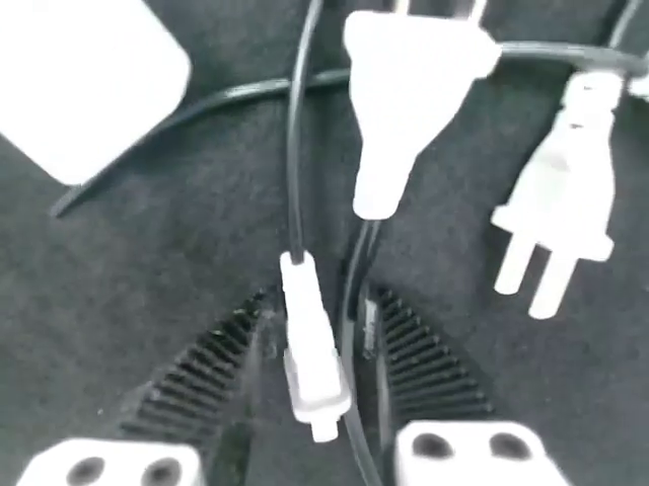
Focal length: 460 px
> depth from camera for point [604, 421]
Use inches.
5.5 in
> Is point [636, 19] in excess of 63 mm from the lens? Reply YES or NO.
YES
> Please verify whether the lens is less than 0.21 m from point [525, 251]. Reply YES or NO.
YES
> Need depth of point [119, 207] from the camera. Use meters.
0.108 m
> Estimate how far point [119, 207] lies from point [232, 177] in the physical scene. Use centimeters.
2.8 cm
